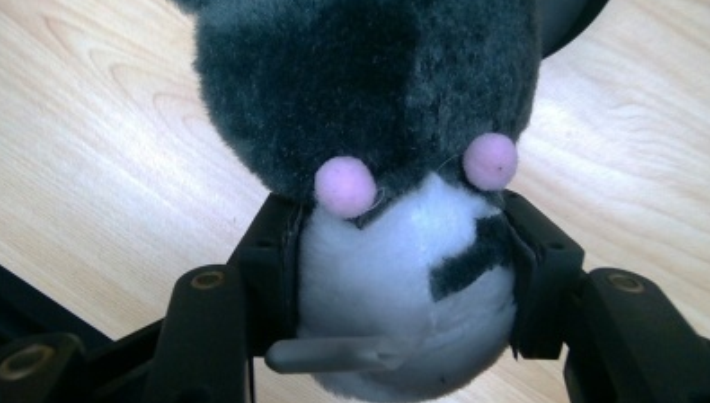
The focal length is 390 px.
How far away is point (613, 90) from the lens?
219 millimetres

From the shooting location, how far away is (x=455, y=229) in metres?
0.069

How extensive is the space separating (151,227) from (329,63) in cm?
21.2

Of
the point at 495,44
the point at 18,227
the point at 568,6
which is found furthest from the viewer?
the point at 18,227

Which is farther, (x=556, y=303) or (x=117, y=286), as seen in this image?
(x=117, y=286)

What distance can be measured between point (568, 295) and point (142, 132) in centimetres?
23.5

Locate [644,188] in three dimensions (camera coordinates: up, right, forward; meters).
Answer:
(0.008, 0.168, 0.223)

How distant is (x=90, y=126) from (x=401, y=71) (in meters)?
0.237

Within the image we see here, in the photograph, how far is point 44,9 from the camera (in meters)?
0.225

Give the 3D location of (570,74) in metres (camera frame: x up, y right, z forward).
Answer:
(0.072, 0.123, 0.219)

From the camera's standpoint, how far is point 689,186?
222mm

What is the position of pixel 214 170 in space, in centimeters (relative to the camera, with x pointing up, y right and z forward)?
(1.8, -8.2, 23.0)

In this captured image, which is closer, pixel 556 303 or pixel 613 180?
pixel 556 303

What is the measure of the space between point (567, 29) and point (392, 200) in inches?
7.95

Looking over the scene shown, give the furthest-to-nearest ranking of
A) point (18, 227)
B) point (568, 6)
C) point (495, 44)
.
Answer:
point (18, 227), point (568, 6), point (495, 44)

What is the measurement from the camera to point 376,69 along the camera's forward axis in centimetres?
6.0

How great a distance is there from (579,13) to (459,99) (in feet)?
0.651

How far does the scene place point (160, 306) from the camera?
23.8 centimetres

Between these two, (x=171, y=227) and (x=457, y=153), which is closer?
(x=457, y=153)

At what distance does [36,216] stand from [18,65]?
0.291 feet

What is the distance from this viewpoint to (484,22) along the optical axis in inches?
2.40

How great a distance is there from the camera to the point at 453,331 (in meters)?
0.068

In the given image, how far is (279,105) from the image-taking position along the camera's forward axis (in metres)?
0.064
